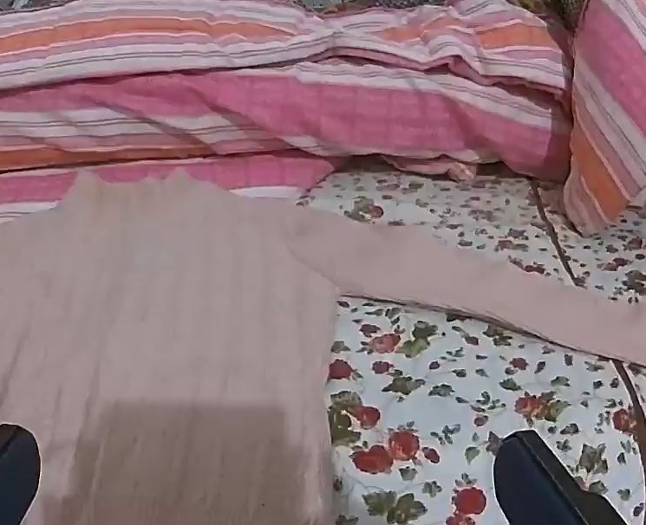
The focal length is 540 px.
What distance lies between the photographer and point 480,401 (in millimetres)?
329

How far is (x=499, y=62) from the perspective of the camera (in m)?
0.575

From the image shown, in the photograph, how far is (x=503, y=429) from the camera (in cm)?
30.9

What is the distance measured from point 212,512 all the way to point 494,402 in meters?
0.189

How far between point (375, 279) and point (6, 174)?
1.637ft

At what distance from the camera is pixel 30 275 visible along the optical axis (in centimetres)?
44.0

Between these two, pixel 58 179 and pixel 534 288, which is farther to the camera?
pixel 58 179

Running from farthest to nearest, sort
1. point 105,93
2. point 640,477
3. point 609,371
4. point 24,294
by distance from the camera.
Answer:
point 105,93 > point 24,294 > point 609,371 > point 640,477

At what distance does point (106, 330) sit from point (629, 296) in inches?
18.04

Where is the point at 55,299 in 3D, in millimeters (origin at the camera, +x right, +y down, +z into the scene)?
(-224, 30, 410)

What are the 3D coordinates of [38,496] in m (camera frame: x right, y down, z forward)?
(-0.164, 0.138, 0.259)

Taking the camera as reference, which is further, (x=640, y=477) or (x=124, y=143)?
(x=124, y=143)

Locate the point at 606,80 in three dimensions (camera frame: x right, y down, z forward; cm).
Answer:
(30.8, -19.5, 49.4)

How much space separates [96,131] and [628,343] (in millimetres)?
593

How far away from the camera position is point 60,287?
16.79 inches

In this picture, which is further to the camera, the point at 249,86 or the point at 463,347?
the point at 249,86

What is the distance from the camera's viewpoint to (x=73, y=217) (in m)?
0.526

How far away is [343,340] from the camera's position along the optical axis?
0.386 m

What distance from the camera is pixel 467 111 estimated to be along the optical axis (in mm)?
590

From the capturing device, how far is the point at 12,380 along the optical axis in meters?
0.322

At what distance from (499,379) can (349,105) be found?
35.9 cm

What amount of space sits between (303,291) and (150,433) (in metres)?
0.177

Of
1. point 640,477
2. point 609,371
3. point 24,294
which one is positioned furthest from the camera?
point 24,294
